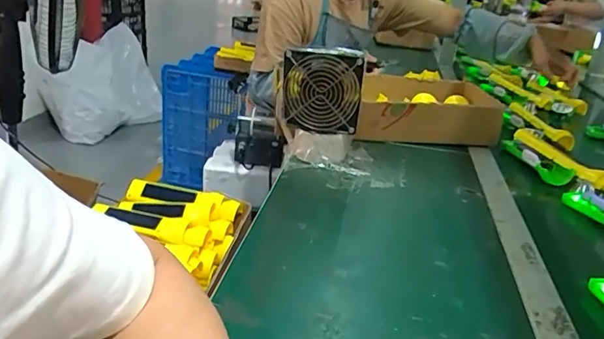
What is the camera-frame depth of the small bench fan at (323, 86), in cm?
75.2
